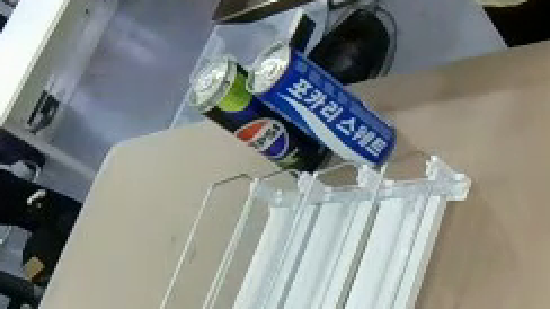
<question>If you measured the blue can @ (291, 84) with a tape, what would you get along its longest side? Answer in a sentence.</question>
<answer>I'd put the blue can @ (291, 84) at 5.4 in.</answer>
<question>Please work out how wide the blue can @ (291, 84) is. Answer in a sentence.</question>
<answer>I'd put it at 1.8 in.</answer>
